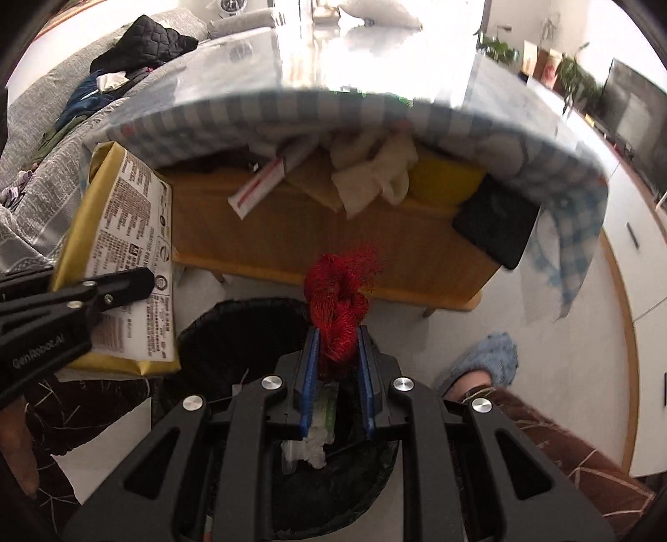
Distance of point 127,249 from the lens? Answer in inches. roughly 4.4 inches
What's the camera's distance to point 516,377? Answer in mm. roughly 470 millimeters
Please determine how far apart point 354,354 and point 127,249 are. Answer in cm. roughly 13.9 centimeters
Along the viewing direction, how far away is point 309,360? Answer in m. roughly 0.092 meters
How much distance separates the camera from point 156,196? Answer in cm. roughly 14.3 centimeters
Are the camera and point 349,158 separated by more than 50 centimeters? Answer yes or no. no
